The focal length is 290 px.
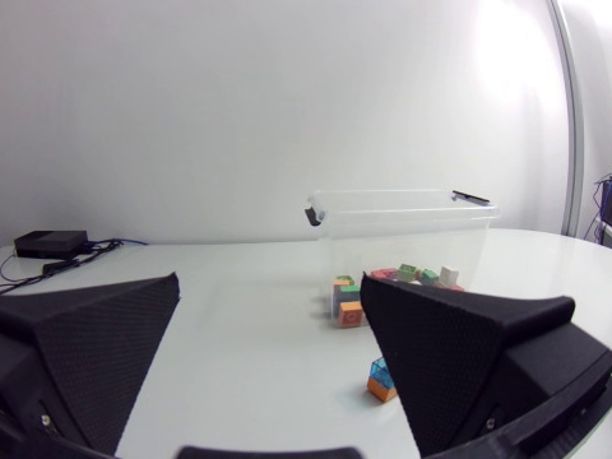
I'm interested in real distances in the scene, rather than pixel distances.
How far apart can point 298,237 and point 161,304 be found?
74.7 centimetres

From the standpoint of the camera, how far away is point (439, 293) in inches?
2.84

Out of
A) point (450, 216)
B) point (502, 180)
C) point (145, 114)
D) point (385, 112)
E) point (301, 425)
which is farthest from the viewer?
point (502, 180)

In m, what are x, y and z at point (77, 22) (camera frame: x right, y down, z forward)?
(-0.715, -0.664, 0.521)

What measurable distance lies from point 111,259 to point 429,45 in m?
1.14

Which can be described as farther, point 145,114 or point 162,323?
point 145,114

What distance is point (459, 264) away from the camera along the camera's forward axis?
39.3cm

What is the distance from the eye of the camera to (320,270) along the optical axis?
2.027ft

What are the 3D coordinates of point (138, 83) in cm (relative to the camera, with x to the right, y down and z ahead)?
(-46.2, -40.9, 63.5)

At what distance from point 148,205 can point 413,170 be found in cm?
79.6

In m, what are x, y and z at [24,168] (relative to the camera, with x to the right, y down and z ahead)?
(-0.951, -0.189, 0.618)

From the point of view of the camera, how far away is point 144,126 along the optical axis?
67.5 centimetres

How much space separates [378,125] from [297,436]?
0.77 metres

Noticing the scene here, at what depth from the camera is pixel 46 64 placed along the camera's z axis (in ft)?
1.76

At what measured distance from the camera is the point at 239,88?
2.271 feet

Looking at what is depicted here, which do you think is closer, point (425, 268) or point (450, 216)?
point (450, 216)

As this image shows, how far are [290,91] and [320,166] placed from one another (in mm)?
224

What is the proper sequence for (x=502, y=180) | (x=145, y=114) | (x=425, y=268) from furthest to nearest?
(x=502, y=180) > (x=145, y=114) > (x=425, y=268)

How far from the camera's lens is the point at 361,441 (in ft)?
0.71

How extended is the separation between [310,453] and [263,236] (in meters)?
0.65

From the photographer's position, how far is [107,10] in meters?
0.54

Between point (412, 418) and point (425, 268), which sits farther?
point (425, 268)

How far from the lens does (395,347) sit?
3.25 inches
